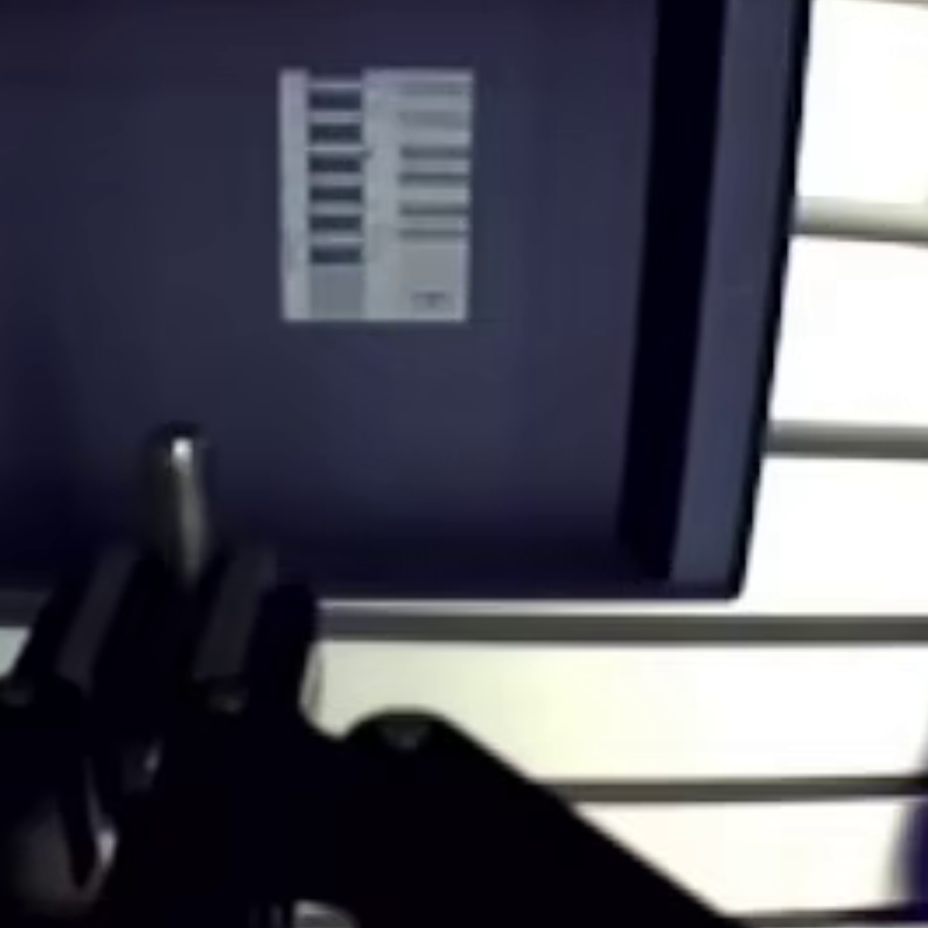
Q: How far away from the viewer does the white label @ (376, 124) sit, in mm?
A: 245 mm
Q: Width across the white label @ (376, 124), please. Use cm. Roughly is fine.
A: 4 cm
